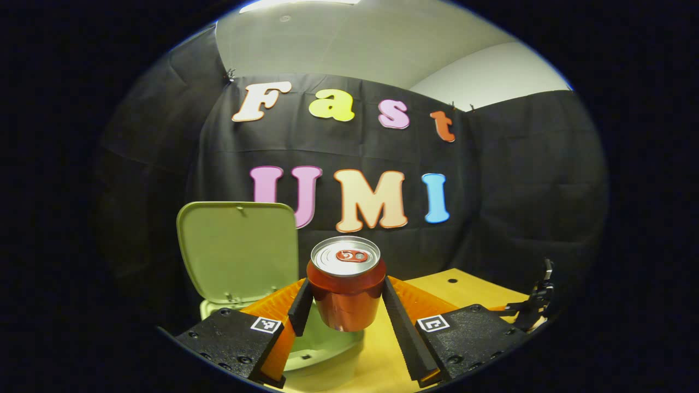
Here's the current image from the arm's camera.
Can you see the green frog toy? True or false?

false

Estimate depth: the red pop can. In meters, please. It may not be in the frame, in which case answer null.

0.097

